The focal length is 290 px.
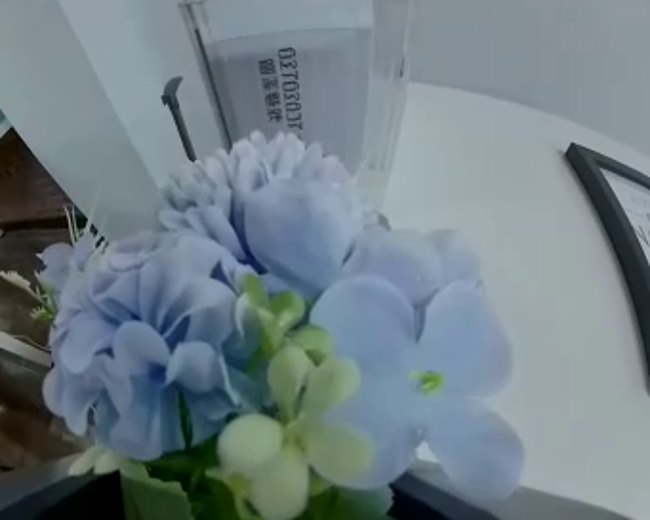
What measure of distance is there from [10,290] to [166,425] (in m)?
1.929

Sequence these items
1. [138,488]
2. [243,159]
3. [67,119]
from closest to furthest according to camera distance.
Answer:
[138,488] < [243,159] < [67,119]

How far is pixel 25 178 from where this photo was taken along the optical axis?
926mm

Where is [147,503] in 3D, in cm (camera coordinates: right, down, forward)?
(-4.2, 6.2, 4.8)

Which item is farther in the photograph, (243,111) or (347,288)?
(243,111)

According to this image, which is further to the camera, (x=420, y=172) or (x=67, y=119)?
(x=67, y=119)

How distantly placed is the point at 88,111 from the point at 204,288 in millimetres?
824

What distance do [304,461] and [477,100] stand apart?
0.342 metres

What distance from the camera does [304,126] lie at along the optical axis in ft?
0.424

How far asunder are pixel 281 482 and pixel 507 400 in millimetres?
116

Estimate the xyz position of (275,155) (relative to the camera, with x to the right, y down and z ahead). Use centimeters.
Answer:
(-1.5, -3.4, 9.2)

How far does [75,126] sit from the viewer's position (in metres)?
0.568

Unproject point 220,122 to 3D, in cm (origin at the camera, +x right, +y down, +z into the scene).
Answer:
(-4.8, -6.9, 13.1)

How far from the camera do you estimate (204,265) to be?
0.218ft

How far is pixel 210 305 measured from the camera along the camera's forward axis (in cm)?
6.2

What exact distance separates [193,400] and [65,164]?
1.034 meters

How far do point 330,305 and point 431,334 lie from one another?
2.8 centimetres

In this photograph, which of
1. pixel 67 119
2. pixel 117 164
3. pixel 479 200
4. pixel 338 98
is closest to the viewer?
pixel 338 98

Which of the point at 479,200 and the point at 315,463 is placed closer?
the point at 315,463

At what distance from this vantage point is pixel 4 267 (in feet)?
3.553

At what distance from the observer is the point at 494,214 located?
7.19 inches

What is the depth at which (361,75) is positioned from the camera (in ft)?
0.360

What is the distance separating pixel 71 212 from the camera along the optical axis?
1.137 metres
